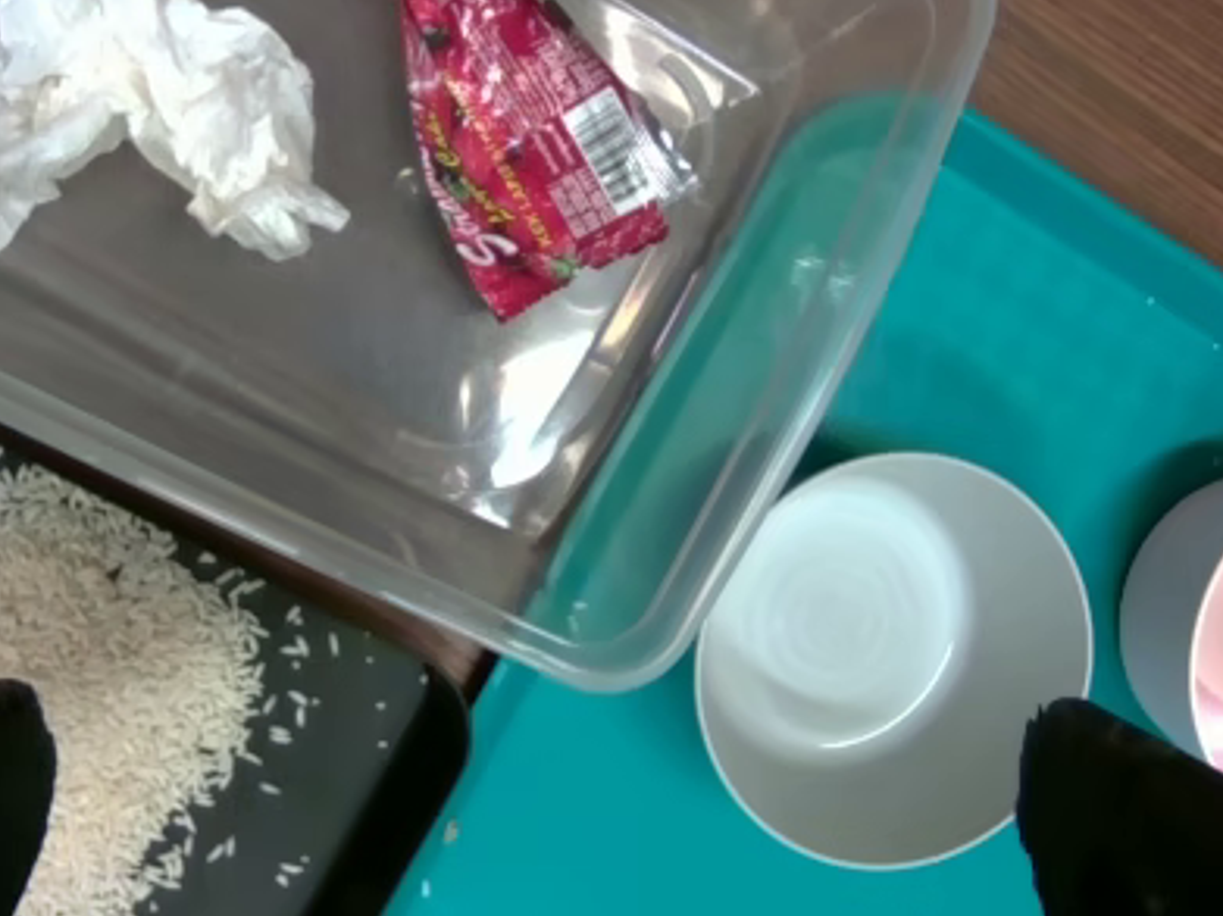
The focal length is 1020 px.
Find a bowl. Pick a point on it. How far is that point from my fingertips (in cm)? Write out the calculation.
Where the fingertips would meet: at (529, 741), depth: about 9.5 cm
Bowl: at (896, 639), depth: about 33.2 cm
Forward = object depth - fingertip depth = 33.2 - 9.5 = 23.7 cm
Right of the fingertips: about 11.8 cm
Down from the fingertips: about 5.1 cm
Distance = sqrt(forward^2 + right^2 + down^2) = sqrt(23.7^2 + 11.8^2 + 5.1^2) = 27.0 cm
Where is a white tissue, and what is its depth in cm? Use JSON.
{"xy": [117, 60], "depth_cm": 23.9}
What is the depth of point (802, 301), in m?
0.231
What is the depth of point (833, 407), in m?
0.329
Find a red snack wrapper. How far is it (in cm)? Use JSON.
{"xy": [548, 161], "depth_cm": 28.4}
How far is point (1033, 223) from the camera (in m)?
0.335
